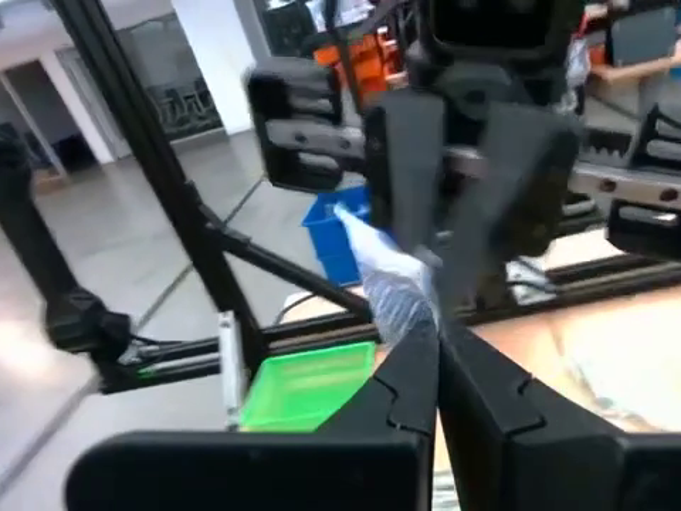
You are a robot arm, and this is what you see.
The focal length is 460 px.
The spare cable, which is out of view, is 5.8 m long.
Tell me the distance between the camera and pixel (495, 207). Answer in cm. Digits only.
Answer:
13.8
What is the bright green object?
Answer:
It is a shallow plastic tray or bin.
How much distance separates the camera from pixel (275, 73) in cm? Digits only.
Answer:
18.0
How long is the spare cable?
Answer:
5.8 m
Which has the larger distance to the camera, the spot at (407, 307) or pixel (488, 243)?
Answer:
pixel (488, 243)
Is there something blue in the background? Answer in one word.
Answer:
Yes
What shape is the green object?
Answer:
Roughly rectangular.
